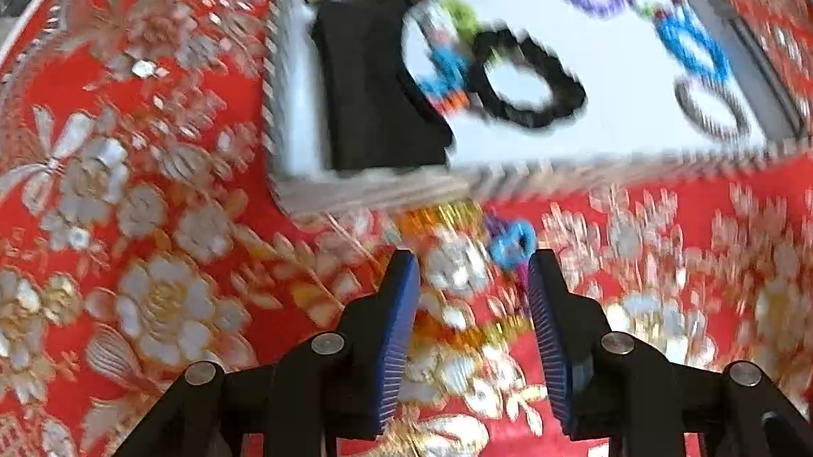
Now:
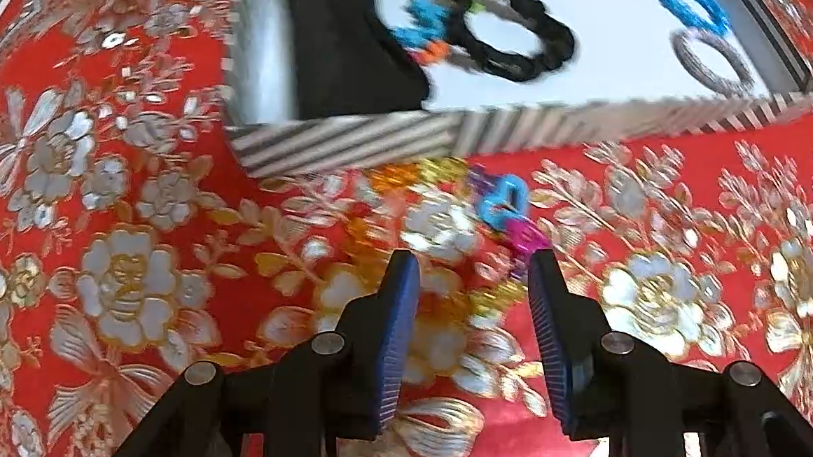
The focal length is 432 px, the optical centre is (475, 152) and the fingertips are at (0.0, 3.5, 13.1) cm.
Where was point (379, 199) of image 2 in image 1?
[402, 239]
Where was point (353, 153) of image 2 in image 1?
[380, 196]
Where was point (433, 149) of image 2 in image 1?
[453, 194]
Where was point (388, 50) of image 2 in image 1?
[413, 100]
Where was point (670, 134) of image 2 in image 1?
[668, 179]
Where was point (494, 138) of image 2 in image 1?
[508, 189]
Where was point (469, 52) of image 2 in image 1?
[486, 102]
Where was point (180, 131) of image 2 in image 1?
[215, 167]
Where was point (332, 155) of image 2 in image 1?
[361, 198]
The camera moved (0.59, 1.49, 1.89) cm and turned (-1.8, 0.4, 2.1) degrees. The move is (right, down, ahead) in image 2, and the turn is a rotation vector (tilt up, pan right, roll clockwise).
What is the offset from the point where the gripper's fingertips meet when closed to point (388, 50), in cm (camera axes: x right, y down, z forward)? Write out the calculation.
Same point in image 1: (413, 100)
Lens distortion: too large to triangulate
Depth by eye ~ 16.1 cm
Right of the camera = (x - centre x) * depth / focal length = (388 - 475) * 16.1 / 432 = -3.2 cm
Down from the camera = (y - centre y) * depth / focal length = (50 - 152) * 16.1 / 432 = -3.8 cm
From the fingertips = (right, down, depth) - fingertips = (-3.2, -3.8, 16.1) - (0.0, 3.5, 13.1) = (-3.2, -7.3, 3.0) cm
Would the fingertips close on that exact spot? no
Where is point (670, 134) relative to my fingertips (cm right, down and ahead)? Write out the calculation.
Same point in image 1: (668, 179)
Lens distortion: too large to triangulate
Depth by eye ~ 20.5 cm
Right of the camera ~ 10.0 cm
Down from the camera ~ -0.9 cm
From the fingertips = (right, down, depth) - fingertips = (10.0, -0.9, 20.5) - (0.0, 3.5, 13.1) = (10.0, -4.4, 7.4) cm
Would the fingertips close on that exact spot? no
